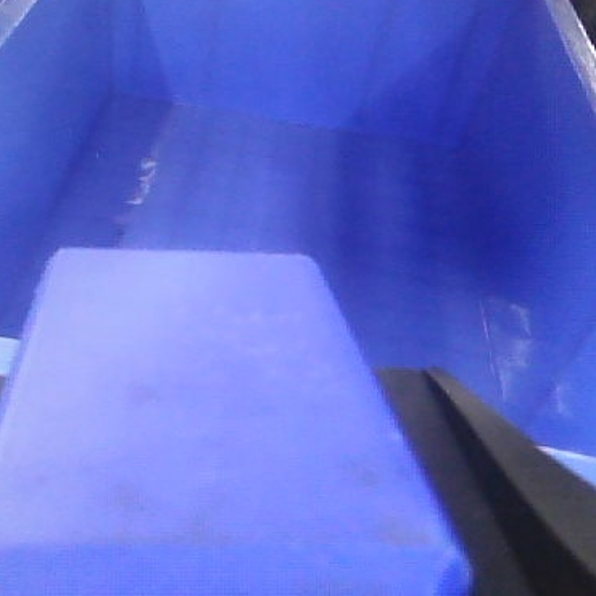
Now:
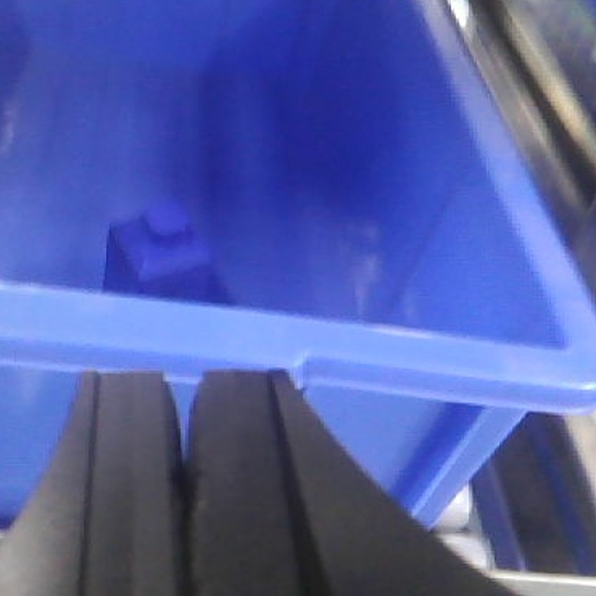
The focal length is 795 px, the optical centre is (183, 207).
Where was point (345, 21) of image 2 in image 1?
[500, 85]
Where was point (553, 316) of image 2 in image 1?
out of view
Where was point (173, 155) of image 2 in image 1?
[308, 216]
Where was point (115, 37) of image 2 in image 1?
[256, 94]
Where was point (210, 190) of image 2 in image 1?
[345, 256]
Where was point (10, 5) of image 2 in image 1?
[156, 61]
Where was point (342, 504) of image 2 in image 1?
on the gripper
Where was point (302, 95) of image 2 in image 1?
[448, 159]
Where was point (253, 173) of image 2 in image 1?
[392, 239]
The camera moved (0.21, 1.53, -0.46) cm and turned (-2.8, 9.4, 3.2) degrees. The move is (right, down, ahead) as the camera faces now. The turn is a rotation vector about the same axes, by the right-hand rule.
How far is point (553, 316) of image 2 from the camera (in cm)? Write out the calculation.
In image 1: out of view, so can't triangulate
Estimated depth ~ 30.3 cm
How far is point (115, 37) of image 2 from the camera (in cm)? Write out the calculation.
In image 1: (256, 94)
Lens distortion: small
With the camera's turn undone = (256, 94) rotated by (2.8, -9.4, -3.2) degrees = (118, 54)
Shift in y = 54 - 37 = 17 px
Pixels from centre = 54 - 207 = -153 px
Depth = (focal length * move down - pixels from centre * move ahead) / shift = (795 * 1.53 - (-153) * (-0.46)) / 17 = (1216.35 - 70.38) / 17 = 1145.97 / 17 = 67.4 cm
